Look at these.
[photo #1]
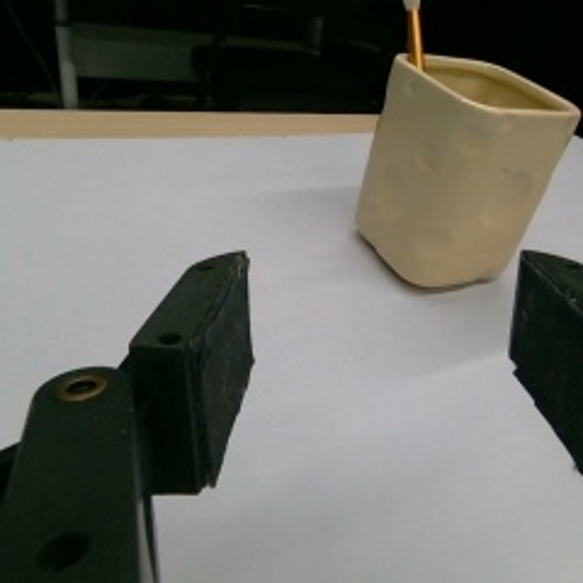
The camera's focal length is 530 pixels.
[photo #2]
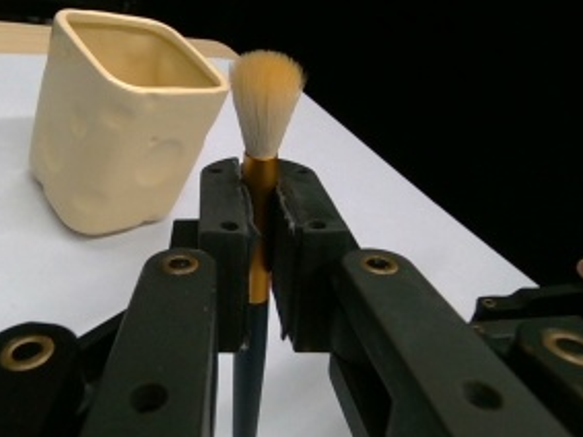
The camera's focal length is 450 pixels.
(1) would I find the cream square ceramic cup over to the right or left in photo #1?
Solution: right
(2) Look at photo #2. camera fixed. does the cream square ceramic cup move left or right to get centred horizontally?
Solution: right
